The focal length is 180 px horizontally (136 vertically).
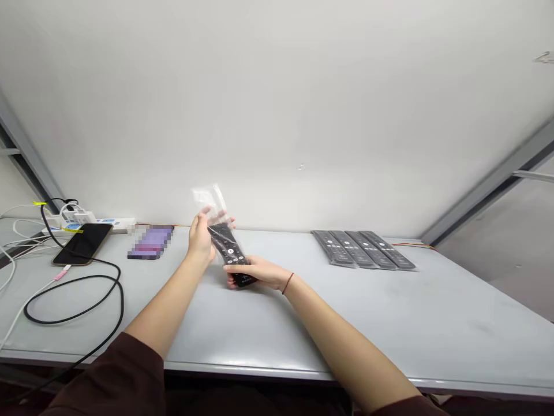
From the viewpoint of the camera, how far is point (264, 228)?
62.3 centimetres

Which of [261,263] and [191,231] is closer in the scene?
[191,231]

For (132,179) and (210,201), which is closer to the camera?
(210,201)

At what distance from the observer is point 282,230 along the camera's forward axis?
0.637m

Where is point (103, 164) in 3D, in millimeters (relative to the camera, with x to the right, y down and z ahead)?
(-576, -197, 484)

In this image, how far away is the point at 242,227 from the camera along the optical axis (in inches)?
23.71

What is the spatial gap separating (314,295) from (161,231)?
419 millimetres

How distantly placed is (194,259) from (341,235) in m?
0.469

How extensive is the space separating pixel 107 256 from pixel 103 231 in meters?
0.133

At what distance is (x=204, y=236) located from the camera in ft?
1.037

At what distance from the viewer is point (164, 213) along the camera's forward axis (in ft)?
1.738

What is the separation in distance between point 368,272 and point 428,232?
1.093ft

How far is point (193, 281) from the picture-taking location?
27.3cm

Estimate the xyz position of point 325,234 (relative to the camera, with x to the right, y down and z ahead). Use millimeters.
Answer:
(136, 105, 622)

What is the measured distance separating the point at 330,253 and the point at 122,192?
2.216 ft

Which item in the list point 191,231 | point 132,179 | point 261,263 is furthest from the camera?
point 132,179

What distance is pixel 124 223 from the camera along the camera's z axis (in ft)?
1.468

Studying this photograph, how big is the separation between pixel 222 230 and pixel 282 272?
148mm

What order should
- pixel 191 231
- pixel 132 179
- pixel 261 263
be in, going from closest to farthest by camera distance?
pixel 191 231 < pixel 261 263 < pixel 132 179

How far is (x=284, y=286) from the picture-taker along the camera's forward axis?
336mm

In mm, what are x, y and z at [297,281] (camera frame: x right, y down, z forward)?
(31, 166, 336)

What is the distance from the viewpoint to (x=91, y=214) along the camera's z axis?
38.8 cm
